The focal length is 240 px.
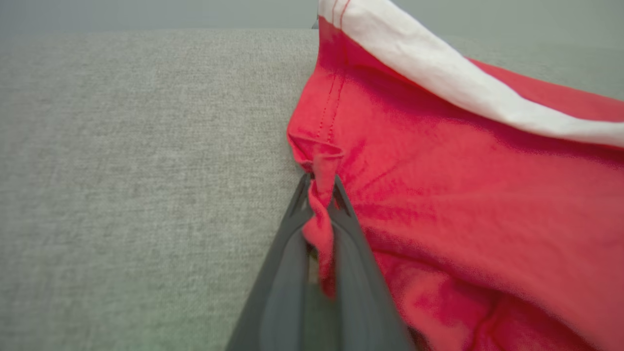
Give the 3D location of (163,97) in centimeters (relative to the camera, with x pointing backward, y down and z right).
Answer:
(-11.2, -3.7, -7.0)

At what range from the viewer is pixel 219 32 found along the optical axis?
0.150 meters

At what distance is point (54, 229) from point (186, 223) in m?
0.044

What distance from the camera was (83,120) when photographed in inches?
3.98

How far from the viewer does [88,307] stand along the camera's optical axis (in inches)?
2.64

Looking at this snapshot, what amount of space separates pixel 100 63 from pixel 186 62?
0.046 metres

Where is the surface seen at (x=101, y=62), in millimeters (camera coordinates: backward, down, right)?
(-124, -61, -114)

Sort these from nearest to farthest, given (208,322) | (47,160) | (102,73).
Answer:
(208,322) → (47,160) → (102,73)

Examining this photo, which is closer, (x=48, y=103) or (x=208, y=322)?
(x=208, y=322)

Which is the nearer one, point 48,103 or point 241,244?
point 241,244

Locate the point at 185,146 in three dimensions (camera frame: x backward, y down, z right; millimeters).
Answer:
(-98, -12, -52)

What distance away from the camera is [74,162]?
90mm

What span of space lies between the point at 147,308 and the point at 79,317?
19 mm

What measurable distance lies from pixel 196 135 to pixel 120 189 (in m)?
0.034

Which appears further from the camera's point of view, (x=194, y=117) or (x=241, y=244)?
(x=194, y=117)

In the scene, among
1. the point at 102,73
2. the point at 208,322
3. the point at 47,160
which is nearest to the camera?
the point at 208,322

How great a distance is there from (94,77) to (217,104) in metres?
0.069

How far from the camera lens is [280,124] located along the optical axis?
0.357 feet

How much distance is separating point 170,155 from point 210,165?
18 mm

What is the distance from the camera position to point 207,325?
0.223 feet

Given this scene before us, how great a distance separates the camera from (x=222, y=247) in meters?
0.079

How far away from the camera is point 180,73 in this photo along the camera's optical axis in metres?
0.123

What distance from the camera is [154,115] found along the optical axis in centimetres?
10.5
